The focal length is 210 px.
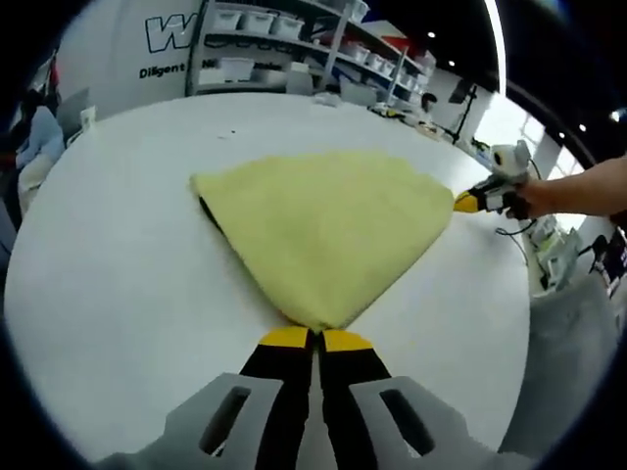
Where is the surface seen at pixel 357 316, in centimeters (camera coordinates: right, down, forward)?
(2.8, 5.9, 13.8)

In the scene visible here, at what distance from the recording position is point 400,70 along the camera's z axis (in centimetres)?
246.4

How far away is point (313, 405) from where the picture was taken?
8.7 centimetres

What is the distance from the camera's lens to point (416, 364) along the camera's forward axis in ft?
0.383

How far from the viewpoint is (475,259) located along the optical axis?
23.0 centimetres

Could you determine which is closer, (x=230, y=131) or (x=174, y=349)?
(x=174, y=349)

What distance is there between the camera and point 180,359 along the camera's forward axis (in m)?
0.086

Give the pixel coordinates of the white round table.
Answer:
(108,245)

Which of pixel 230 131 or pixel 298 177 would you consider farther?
pixel 230 131

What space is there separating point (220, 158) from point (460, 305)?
346 mm

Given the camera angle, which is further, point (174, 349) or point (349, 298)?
point (349, 298)

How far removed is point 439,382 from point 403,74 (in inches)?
167.10

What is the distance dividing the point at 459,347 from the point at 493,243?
0.896ft

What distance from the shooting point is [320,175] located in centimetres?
24.8

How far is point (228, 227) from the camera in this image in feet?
0.519

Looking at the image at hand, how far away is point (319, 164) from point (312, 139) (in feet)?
0.491

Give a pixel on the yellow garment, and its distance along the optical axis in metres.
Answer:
(323, 230), 0.181 metres

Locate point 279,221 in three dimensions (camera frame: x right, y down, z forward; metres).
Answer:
(-0.032, -0.011, 0.176)

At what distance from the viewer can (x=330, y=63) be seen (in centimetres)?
179.6
